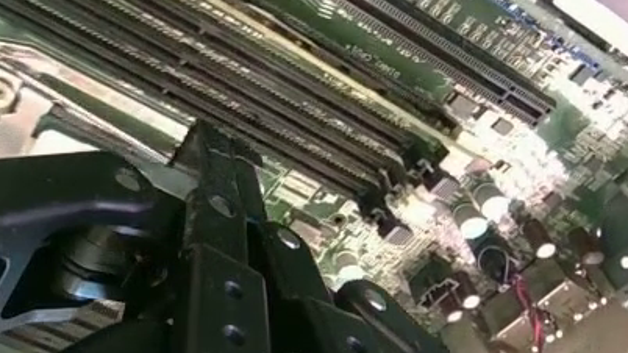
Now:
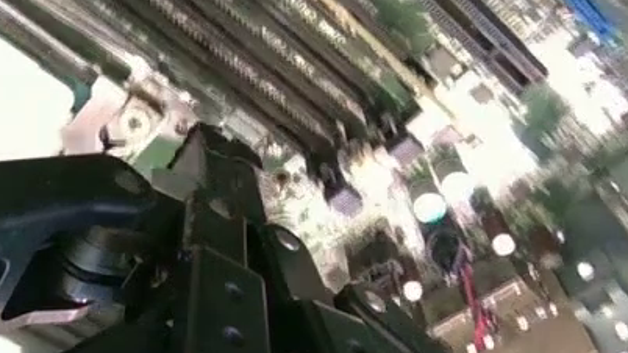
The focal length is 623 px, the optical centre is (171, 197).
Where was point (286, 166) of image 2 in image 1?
[341, 210]
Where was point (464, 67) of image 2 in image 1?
[483, 108]
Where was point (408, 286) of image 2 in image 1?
[468, 299]
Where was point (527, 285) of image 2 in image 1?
[576, 283]
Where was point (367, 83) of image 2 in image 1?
[400, 134]
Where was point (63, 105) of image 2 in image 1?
hidden
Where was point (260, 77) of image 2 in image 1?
[307, 142]
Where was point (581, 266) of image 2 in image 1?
[623, 259]
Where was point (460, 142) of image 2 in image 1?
[490, 169]
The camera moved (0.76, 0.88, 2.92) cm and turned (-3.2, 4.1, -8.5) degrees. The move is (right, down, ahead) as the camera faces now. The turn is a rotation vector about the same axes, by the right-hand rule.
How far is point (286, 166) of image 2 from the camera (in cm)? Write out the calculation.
Match in image 1: (341, 210)
Lens distortion: small
With the camera's turn undone = (341, 210) rotated by (3.2, -4.1, 8.5) degrees = (293, 197)
Parallax in y = 197 - 166 = 31 px
Pixels from centre = 197 - 197 = 0 px
Depth = (focal length · move down - pixels from centre · move ahead) / parallax = (623 · 0.88 - 0 · 2.92) / 31 = (548.24 - 0) / 31 = 548.24 / 31 = 17.7 cm
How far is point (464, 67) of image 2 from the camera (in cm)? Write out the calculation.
Match in image 1: (483, 108)
Lens distortion: small
With the camera's turn undone = (483, 108) rotated by (3.2, -4.1, 8.5) degrees = (443, 119)
Parallax in y = 119 - 67 = 52 px
Pixels from centre = 119 - 197 = -78 px
Depth = (focal length · move down - pixels from centre · move ahead) / parallax = (623 · 0.88 - (-78) · 2.92) / 52 = (548.24 - (-227.76)) / 52 = 776 / 52 = 14.9 cm
